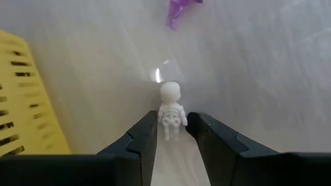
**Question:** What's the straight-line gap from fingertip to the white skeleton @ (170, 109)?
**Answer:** 15 millimeters.

